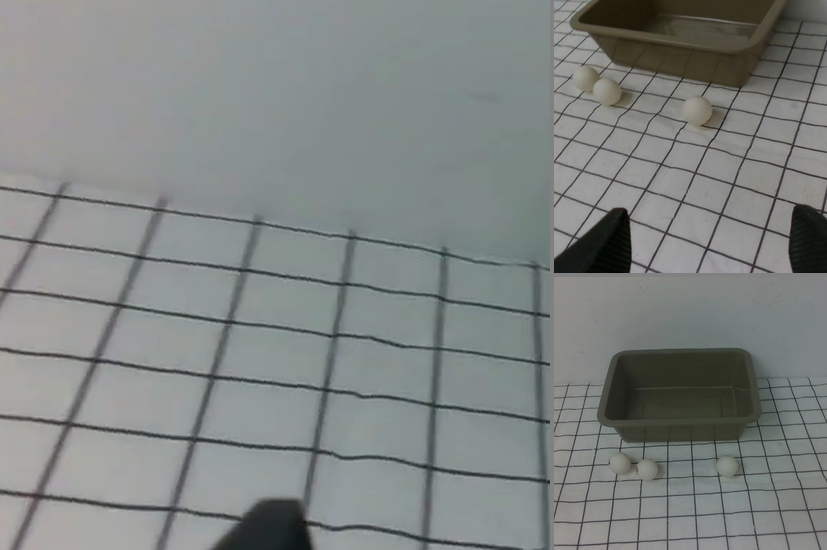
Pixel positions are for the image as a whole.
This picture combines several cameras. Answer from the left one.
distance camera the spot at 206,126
65.3 cm
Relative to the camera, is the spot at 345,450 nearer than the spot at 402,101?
yep
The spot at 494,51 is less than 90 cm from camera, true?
yep
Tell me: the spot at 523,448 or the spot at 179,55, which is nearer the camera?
the spot at 523,448
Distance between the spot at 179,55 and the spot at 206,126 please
3.8 cm
